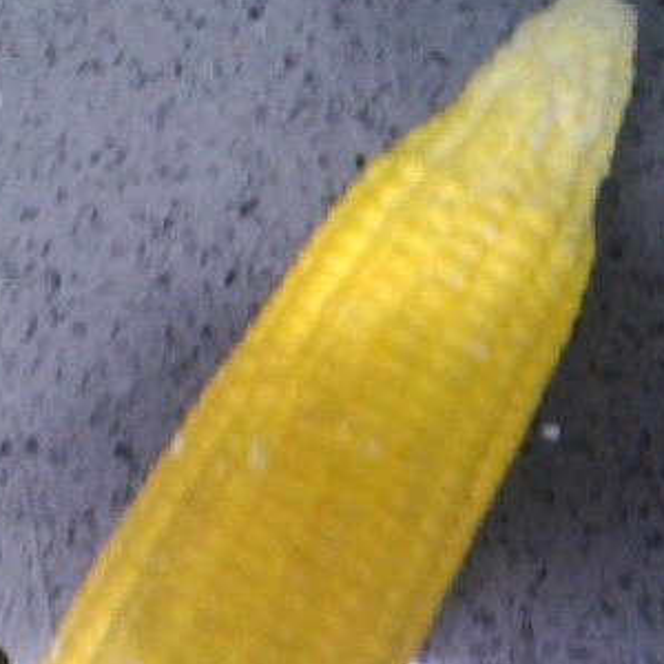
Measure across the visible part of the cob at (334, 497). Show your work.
True size ~ 4.6 cm
Opposite edges: (187, 422), (461, 563)
Size in pixels = sqrt((461 - 187)**2 + (563 - 422)**2) = 308 px
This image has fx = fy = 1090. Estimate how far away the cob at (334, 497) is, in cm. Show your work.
Distance = focal length * true size / size in pixels = 1090 * 4.6 / 308 = 16.3 cm
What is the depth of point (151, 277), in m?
0.196
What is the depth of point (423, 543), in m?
0.154
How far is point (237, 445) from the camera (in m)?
0.154
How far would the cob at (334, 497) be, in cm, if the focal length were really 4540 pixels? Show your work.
Distance = focal length * true size / size in pixels = 4540 * 4.6 / 308 = 67.8 cm
